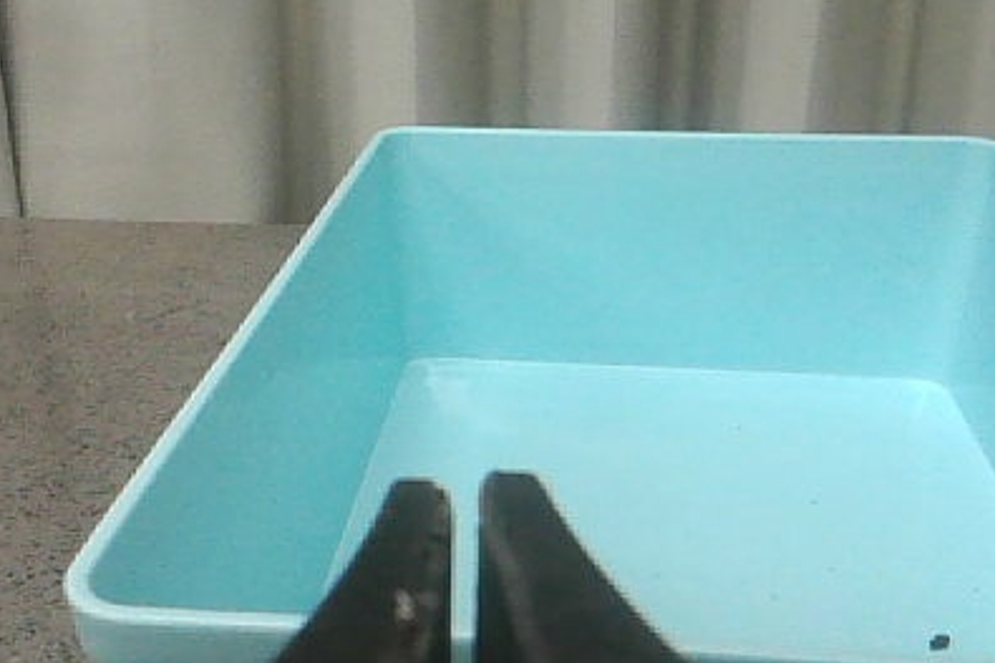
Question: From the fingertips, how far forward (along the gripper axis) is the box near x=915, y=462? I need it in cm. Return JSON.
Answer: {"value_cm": 28.6}

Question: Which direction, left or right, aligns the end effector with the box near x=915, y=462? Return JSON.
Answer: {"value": "right"}

